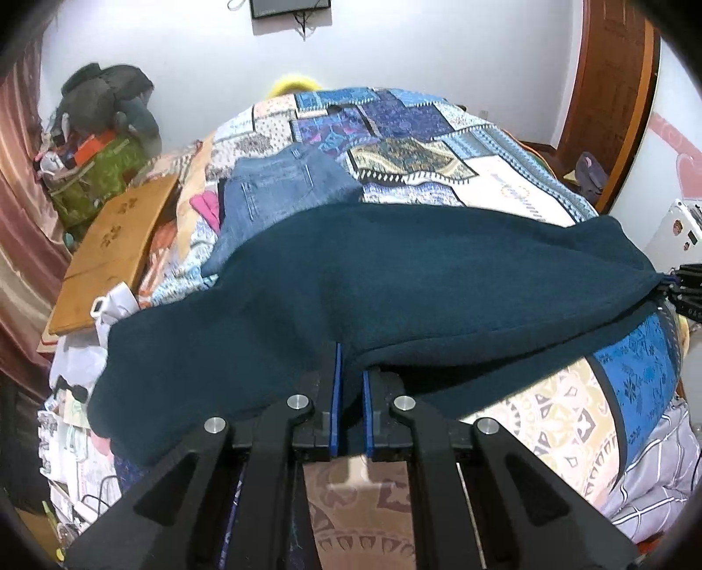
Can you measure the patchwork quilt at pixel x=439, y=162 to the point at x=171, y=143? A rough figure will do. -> Estimated: 1.64m.
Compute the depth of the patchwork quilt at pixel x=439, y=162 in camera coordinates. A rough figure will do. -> I'd say 0.48m.
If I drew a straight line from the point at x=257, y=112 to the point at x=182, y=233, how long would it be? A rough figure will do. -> ~0.48m
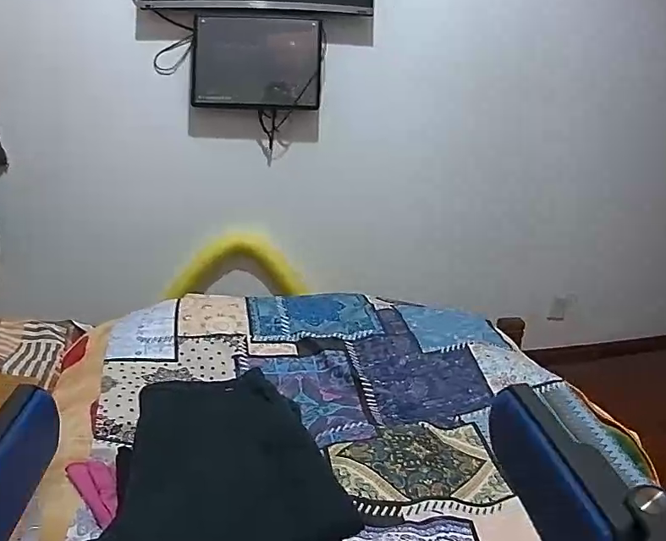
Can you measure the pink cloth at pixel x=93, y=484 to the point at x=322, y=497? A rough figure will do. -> Estimated: 0.30m.
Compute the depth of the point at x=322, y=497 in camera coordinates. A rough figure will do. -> I'd say 0.47m.
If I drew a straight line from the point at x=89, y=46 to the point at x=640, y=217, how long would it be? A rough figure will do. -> ~2.25m
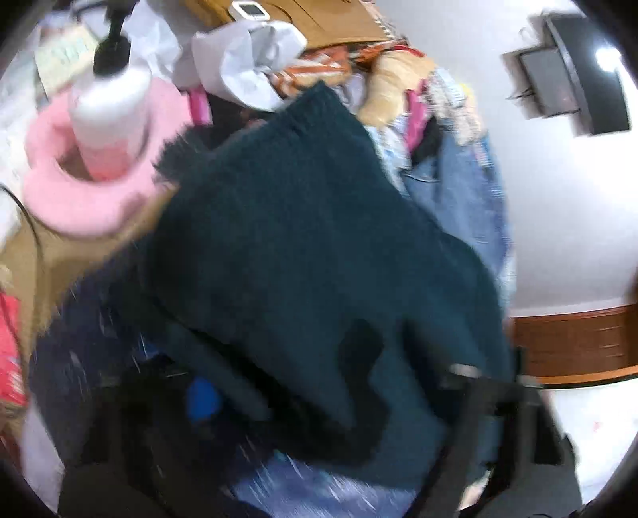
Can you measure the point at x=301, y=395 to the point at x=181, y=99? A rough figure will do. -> Estimated: 0.27m.
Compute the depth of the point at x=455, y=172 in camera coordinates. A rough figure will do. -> I'd say 0.36m.
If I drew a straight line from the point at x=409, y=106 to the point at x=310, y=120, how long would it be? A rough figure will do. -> ~0.32m
